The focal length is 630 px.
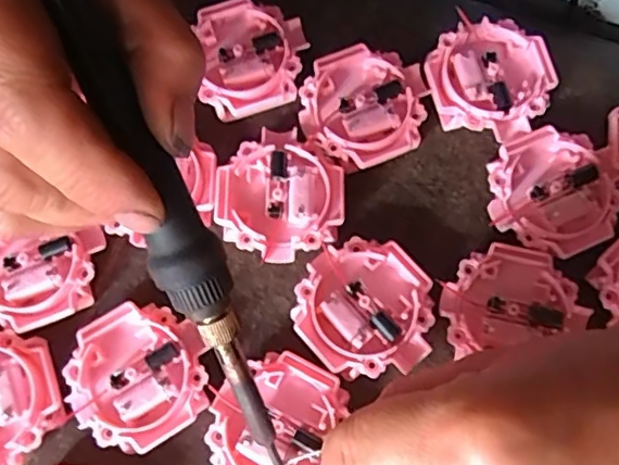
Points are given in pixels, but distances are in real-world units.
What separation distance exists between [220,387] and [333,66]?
0.466ft

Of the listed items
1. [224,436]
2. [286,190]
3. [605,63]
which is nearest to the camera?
[224,436]

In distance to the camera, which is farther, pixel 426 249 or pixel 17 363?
pixel 426 249

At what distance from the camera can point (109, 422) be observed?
23.3cm

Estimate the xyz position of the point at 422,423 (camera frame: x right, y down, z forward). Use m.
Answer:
(0.028, 0.047, 0.153)

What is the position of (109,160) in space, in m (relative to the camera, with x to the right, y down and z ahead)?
(-0.050, -0.018, 0.157)

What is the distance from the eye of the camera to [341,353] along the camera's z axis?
0.24 meters

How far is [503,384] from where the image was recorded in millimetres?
152

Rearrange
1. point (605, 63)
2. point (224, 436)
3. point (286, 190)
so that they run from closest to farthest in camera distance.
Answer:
point (224, 436) < point (286, 190) < point (605, 63)

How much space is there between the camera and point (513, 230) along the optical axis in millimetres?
253

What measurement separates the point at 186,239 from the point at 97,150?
0.04 metres

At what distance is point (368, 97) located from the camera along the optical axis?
26.8 centimetres

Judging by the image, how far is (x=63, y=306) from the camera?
24.6cm

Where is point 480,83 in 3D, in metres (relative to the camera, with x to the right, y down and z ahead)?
(0.072, -0.063, 0.264)

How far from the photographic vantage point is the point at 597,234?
0.25 metres

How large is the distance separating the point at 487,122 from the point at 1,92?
188mm

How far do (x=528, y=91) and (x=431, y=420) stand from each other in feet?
0.55

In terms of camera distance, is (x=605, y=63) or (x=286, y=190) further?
(x=605, y=63)

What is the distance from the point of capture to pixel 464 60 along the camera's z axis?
268 millimetres

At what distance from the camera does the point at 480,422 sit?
5.66 inches

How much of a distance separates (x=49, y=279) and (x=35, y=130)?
113 mm

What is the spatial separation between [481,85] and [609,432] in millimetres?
160

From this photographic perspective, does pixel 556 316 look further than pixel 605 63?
No
